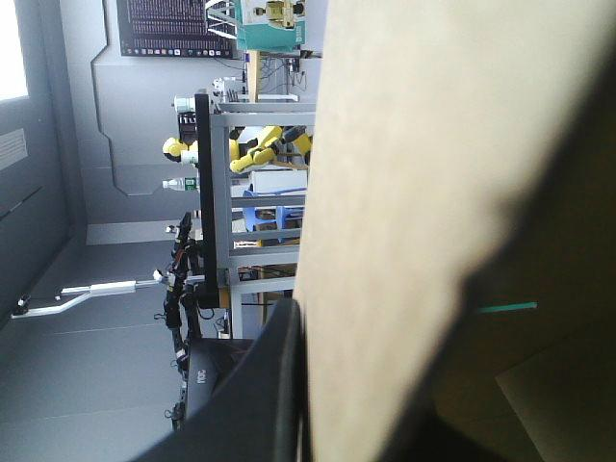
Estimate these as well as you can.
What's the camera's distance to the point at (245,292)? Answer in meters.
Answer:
The point at (245,292) sits about 2.161 meters away.
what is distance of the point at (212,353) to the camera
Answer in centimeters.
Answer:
The point at (212,353) sits about 194.9 centimeters away.
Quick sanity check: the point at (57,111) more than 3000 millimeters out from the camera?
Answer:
yes
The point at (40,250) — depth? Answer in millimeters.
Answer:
The point at (40,250) sits about 5389 millimeters away.
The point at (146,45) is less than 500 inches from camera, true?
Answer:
yes
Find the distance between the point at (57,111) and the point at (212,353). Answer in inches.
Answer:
~189.4 inches
